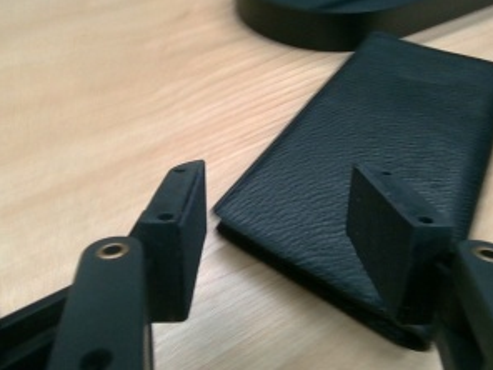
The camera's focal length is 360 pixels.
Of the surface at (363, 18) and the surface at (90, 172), the surface at (90, 172) is lower.
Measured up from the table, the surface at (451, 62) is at 1.6 cm.
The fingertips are 5.3 cm off the table.
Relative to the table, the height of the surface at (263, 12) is 1.9 cm.
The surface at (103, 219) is 0.0 cm above the table.
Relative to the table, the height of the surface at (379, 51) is 1.5 cm.
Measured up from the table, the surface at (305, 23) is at 2.0 cm.
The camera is 14.3 cm above the table.
